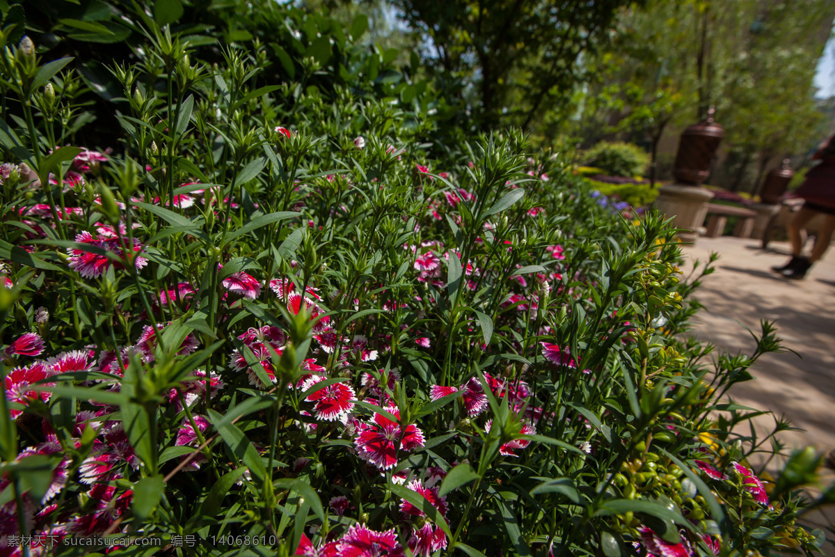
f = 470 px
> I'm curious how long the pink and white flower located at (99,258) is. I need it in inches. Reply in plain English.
The actual length of the pink and white flower located at (99,258) is close to 1.6 in.
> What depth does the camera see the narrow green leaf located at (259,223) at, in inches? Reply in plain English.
The z-distance from the camera to the narrow green leaf located at (259,223) is 9.9 in.
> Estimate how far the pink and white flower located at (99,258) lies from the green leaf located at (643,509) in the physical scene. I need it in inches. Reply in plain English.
The segment joining the green leaf located at (643,509) and the pink and white flower located at (99,258) has a length of 12.3 in.
